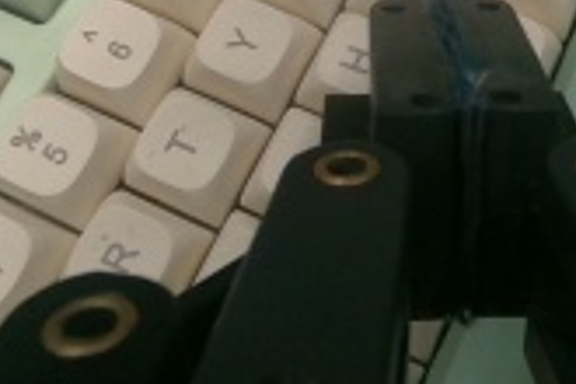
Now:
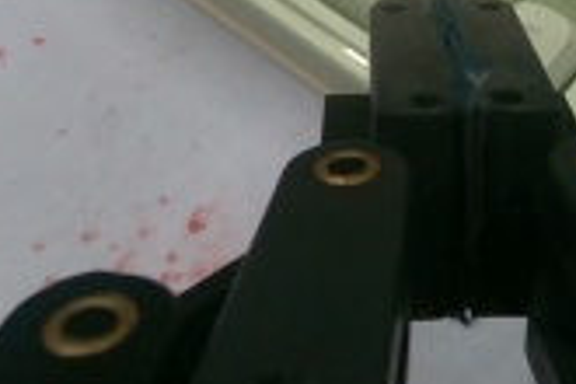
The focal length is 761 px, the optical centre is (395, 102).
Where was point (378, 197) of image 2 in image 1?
on the gripper
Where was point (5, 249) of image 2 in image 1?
out of view
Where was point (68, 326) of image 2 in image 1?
on the gripper
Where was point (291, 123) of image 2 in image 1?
out of view
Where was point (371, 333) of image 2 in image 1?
on the gripper
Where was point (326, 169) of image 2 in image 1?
on the gripper
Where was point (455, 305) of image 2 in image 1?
on the gripper
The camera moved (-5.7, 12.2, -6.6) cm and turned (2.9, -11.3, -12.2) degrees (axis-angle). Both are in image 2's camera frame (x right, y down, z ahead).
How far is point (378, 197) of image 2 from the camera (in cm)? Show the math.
Match in image 1: it moves with the camera, so can't triangulate
Depth by eye: about 7.4 cm
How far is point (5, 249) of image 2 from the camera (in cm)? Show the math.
Match in image 1: out of view, so can't triangulate
Depth by eye: about 17.4 cm
